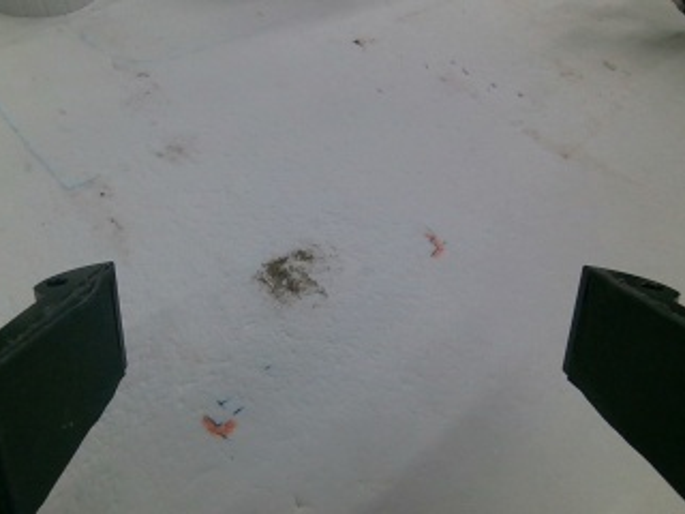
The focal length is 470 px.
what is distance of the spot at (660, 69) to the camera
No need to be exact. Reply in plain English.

The spot at (660, 69) sits 290 mm from the camera.

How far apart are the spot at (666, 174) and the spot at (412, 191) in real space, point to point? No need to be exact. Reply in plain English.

Going straight from the spot at (666, 174) to the spot at (412, 191) covers 127 mm.

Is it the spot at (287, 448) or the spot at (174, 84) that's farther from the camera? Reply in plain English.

Between the spot at (287, 448) and the spot at (174, 84), the more distant from the lens is the spot at (174, 84).

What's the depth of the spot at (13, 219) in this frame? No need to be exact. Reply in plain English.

In camera coordinates, the spot at (13, 219) has a depth of 152 mm.

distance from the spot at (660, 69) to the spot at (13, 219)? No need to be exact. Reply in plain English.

The direct distance between the spot at (660, 69) and the spot at (13, 219) works out to 345 mm.

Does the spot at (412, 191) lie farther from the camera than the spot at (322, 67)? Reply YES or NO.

NO.

